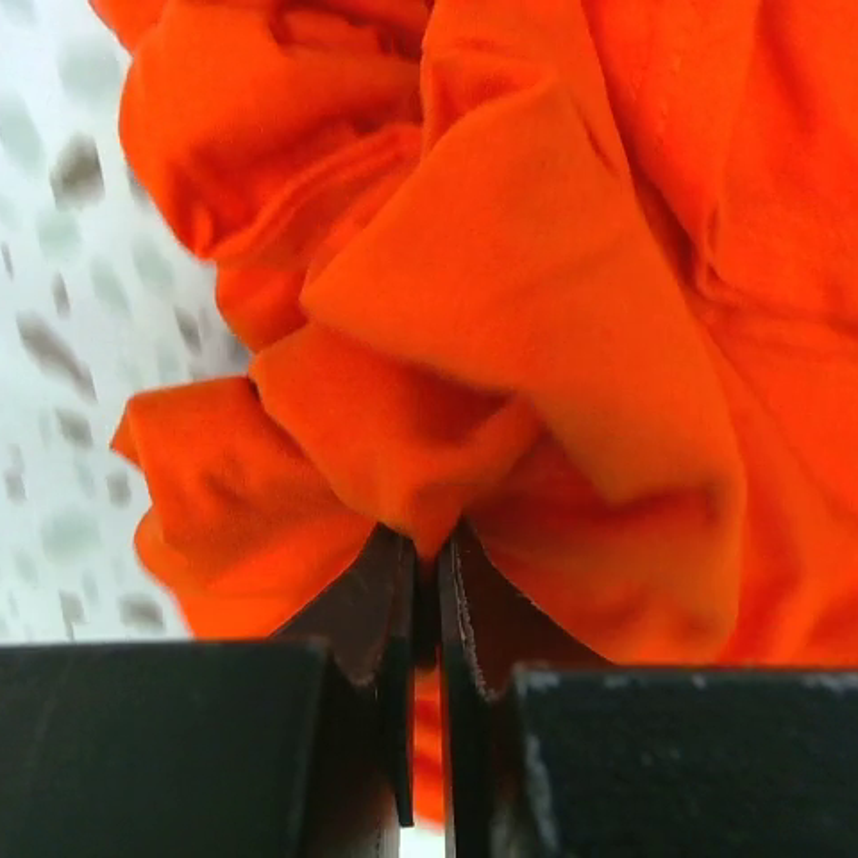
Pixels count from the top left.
How far apart are the jaw tips and the cloth at <612, 285>? Reply in plain English.
Answer: The cloth at <612, 285> sits 61 millimetres from the gripper's fingertips.
